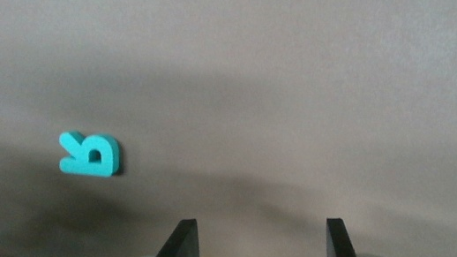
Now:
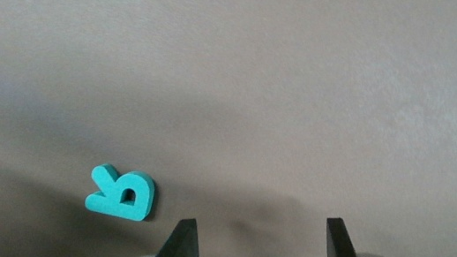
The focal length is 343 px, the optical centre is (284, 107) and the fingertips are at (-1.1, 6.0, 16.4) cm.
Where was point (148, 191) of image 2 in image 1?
[111, 150]
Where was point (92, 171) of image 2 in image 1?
[59, 137]
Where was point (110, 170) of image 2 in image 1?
[75, 135]
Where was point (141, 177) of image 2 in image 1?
[104, 138]
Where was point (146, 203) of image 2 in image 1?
[111, 161]
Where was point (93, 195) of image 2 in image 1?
[64, 159]
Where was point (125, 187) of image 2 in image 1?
[91, 148]
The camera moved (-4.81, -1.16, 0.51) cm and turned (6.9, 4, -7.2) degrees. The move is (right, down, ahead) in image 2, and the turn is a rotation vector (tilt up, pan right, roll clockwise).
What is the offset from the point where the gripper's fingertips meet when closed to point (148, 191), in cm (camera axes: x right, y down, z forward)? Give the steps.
In image 1: (111, 150)
Lens distortion: small
Corrected for the turn = (111, 150) rotated by (-6.9, -4, 7.2) degrees = (69, 170)
Disparity in x = 69 - 148 = -79 px
Pixels from centre = 69 - 284 = -215 px
Depth = (focal length × move right - pixels from centre × move ahead) / disparity = (343 × (-4.81) - (-215) × 0.51) / (-79) = (-1649.83 - (-109.65)) / (-79) = -1540.18 / (-79) = 19.5 cm
Right of the camera = (x - centre x) × depth / focal length = (148 - 284) × 19.5 / 343 = -7.7 cm
Down from the camera = (y - centre y) × depth / focal length = (191 - 107) × 19.5 / 343 = 4.8 cm
From the fingertips = (right, down, depth) - fingertips = (-7.7, 4.8, 19.5) - (-1.1, 6.0, 16.4) = (-6.6, -1.2, 3.1) cm
Between the fingers? no
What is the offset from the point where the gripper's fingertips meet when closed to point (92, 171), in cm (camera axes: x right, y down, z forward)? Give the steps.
In image 1: (59, 137)
Lens distortion: small
Corrected for the turn = (59, 137) rotated by (-6.9, -4, 7.2) degrees = (15, 150)
Disparity in x = 15 - 92 = -77 px
Pixels from centre = 15 - 284 = -269 px
Depth = (focal length × move right - pixels from centre × move ahead) / disparity = (343 × (-4.81) - (-269) × 0.51) / (-77) = (-1649.83 - (-137.19)) / (-77) = -1512.64 / (-77) = 19.6 cm
Right of the camera = (x - centre x) × depth / focal length = (92 - 284) × 19.6 / 343 = -11.0 cm
Down from the camera = (y - centre y) × depth / focal length = (171 - 107) × 19.6 / 343 = 3.7 cm
From the fingertips = (right, down, depth) - fingertips = (-11.0, 3.7, 19.6) - (-1.1, 6.0, 16.4) = (-9.9, -2.3, 3.2) cm
Between the fingers? no
